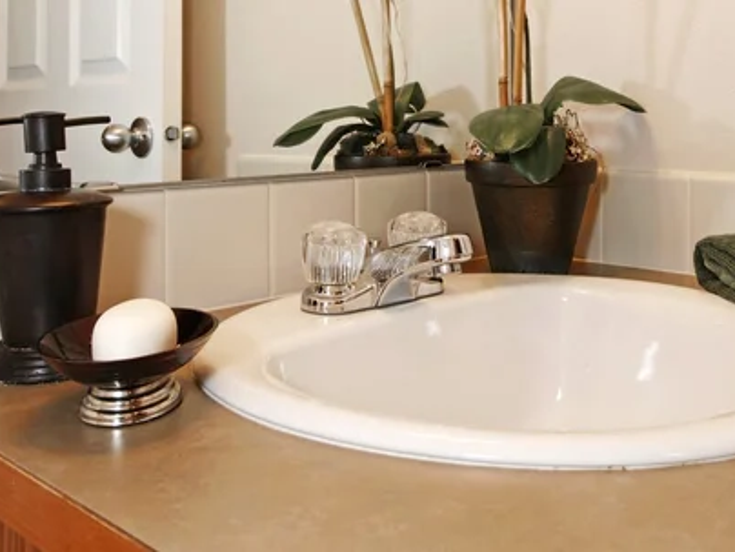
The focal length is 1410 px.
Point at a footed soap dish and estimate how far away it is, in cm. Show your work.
Pixel: (126, 376)
Opposite edges: (51, 367), (206, 343)
Size in pixels = √((206 − 51)² + (367 − 343)²) = 157 px
Physical size ≈ 10.0 cm
Depth = focal length × physical size / size in pixels = 1410 × 10.0 / 157 = 89.8 cm
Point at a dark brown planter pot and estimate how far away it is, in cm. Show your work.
Pixel: (530, 215)
Opposite edges: (472, 192), (579, 228)
Size in pixels = √((579 − 472)² + (228 − 192)²) = 113 px
Physical size ≈ 10.9 cm
Depth = focal length × physical size / size in pixels = 1410 × 10.9 / 113 = 136.0 cm
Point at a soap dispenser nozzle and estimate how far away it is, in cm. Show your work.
Pixel: (50, 148)
Opposite edges: (33, 190), (62, 113)
Size in pixels = √((62 − 33)² + (190 − 113)²) = 82 px
Physical size ≈ 5.8 cm
Depth = focal length × physical size / size in pixels = 1410 × 5.8 / 82 = 99.7 cm
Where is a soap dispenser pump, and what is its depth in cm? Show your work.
Pixel: (40, 254)
Opposite edges: (22, 381), (59, 115)
Size in pixels = √((59 − 22)² + (381 − 115)²) = 269 px
Physical size ≈ 18.6 cm
Depth = focal length × physical size / size in pixels = 1410 × 18.6 / 269 = 97.5 cm
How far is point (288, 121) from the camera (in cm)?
138.2
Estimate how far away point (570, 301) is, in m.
1.283
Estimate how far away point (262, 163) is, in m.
1.319
